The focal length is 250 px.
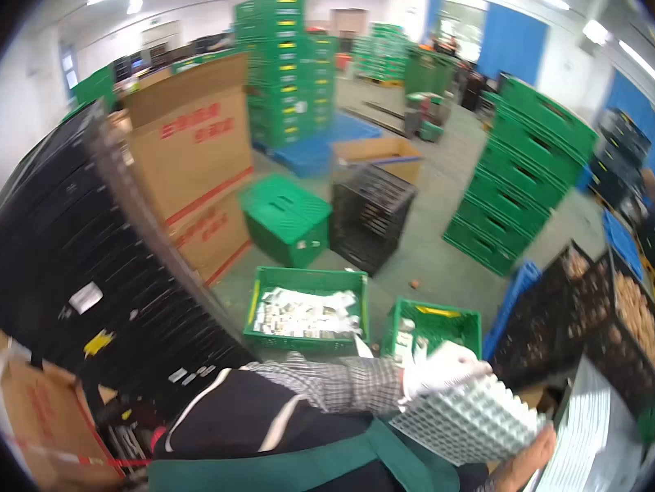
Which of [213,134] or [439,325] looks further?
[439,325]

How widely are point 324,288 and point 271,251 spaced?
0.403m

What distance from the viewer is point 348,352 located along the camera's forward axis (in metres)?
1.093

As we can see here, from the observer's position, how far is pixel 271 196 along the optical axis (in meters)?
1.589

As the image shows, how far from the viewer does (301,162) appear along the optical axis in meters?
2.085

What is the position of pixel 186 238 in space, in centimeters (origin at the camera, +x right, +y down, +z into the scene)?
(-68.4, -3.6, 107.7)

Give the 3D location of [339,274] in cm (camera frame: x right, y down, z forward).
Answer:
(6.8, 15.9, 137.9)

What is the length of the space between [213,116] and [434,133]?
7.267 feet

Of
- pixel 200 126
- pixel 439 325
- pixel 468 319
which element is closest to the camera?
pixel 200 126

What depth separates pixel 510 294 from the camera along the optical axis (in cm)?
136.5

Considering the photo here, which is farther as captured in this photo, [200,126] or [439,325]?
[439,325]

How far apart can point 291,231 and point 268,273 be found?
0.279m

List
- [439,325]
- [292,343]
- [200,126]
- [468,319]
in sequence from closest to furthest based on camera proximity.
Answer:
1. [200,126]
2. [468,319]
3. [439,325]
4. [292,343]

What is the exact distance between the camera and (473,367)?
27.2cm

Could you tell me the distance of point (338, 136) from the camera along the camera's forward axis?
7.432 feet

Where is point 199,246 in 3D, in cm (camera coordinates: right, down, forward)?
(-66.9, 0.4, 118.6)

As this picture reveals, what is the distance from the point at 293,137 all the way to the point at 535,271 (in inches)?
90.24

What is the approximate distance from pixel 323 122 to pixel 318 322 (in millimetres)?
1936

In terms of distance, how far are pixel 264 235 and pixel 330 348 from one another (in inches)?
30.01

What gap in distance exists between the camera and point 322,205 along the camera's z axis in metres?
1.552

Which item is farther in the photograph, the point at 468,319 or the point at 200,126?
the point at 468,319

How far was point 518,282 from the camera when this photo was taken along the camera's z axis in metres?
1.364

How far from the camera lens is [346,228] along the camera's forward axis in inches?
59.62
